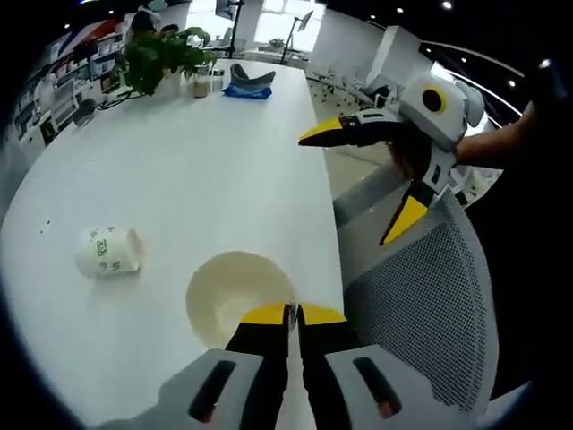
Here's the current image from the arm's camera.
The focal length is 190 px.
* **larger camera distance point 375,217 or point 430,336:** point 375,217
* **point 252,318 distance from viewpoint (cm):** 8.7
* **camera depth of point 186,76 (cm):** 48.9
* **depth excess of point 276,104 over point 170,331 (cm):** 43.4
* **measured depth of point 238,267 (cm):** 12.2
